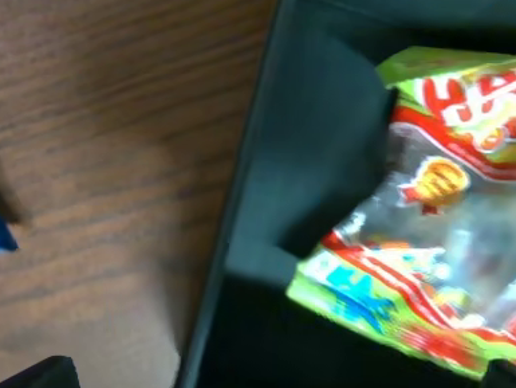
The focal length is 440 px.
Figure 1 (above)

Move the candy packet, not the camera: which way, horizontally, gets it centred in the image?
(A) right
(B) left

B

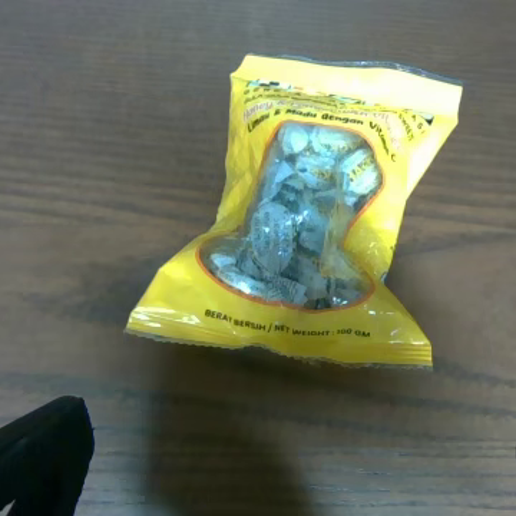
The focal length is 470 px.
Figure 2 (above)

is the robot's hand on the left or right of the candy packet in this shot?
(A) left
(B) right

A

